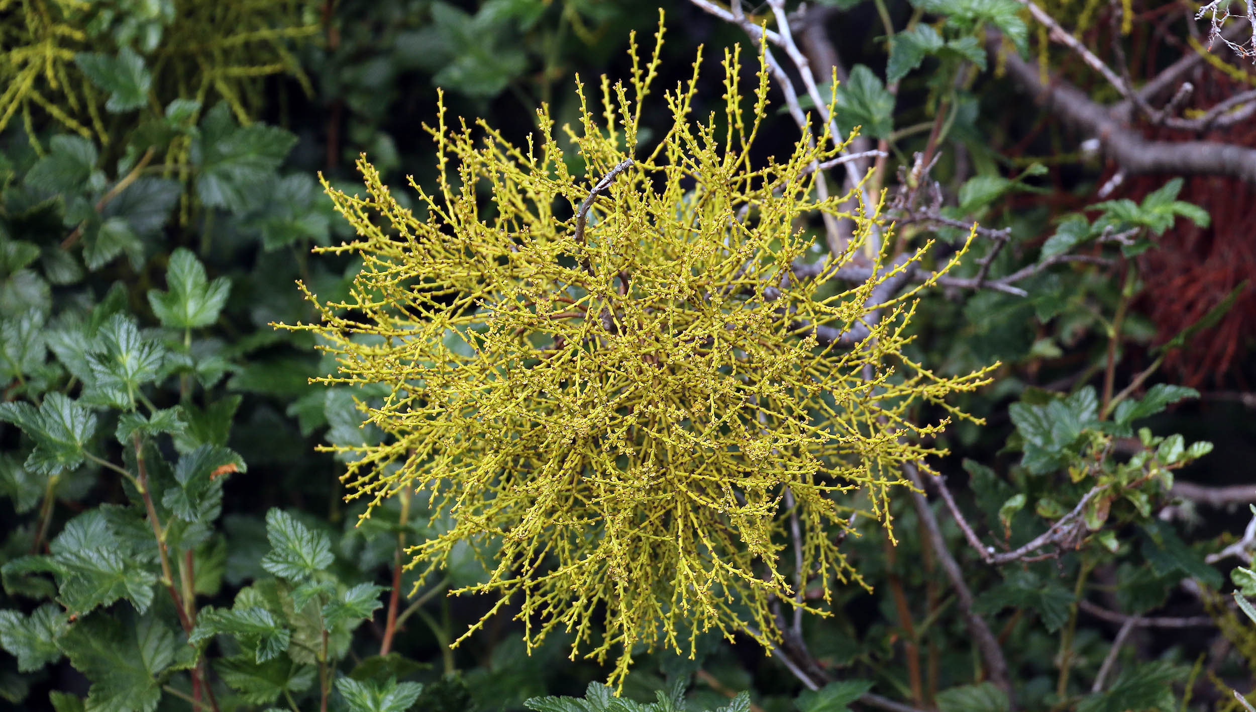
Need depth of the serrated green leaf @ (236,159) from the camera.
A) 46.0 inches
B) 26.9 inches
-> B
Estimate how far the dark green leaf @ (97,566) lies from the serrated green leaf @ (236,159) in the physical scene.
A) 15.1 inches
B) 9.4 inches
-> B
How much distance separates the camera from point (235,194)?
A) 41.7 inches
B) 27.0 inches
C) 17.5 inches
D) 64.2 inches
-> B
Compare the dark green leaf @ (97,566) with point (31,19): which one is closer to the camera?
A) the dark green leaf @ (97,566)
B) point (31,19)
-> A
Next: point (182,492) or point (471,286), which is closer to the camera?
A) point (471,286)
B) point (182,492)
-> A
Can you measure point (235,194) to point (182,492)?
A) 7.9 inches
B) 4.9 inches
-> A
